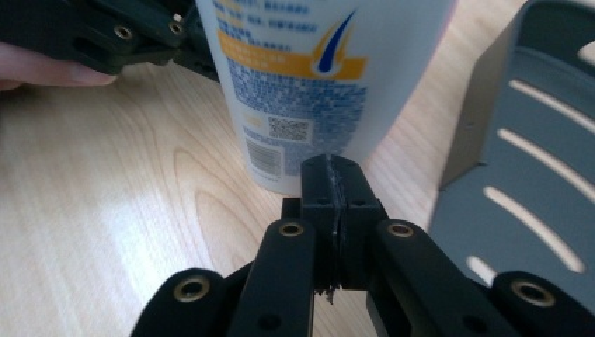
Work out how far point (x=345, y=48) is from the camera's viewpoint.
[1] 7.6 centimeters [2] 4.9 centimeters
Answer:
1
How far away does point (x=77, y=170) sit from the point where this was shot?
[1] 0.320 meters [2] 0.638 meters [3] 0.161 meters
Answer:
3
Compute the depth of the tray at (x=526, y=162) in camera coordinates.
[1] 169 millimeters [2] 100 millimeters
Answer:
1
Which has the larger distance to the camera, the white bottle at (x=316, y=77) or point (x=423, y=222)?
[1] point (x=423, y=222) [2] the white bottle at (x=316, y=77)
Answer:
1
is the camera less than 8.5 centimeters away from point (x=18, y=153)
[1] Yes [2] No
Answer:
2
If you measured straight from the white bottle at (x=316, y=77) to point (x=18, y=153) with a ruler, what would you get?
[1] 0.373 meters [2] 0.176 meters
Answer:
2
